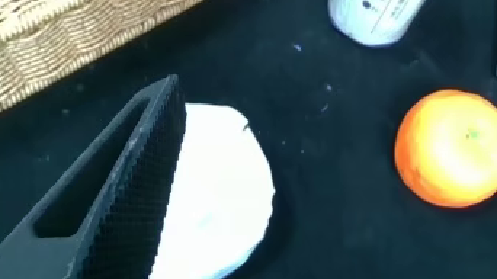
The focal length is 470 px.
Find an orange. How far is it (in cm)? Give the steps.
Location: (455, 147)
Edges: (412, 107), (496, 191)
Span in pixels = sqrt((496 - 412)^2 + (191 - 107)^2) = 119 px
Physical span ≈ 7.2 cm
Depth = focal length * physical span / span in pixels = 470 * 7.2 / 119 = 28.4 cm
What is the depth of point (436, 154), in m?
0.28
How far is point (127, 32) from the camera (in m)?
0.31
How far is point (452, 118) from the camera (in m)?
0.29
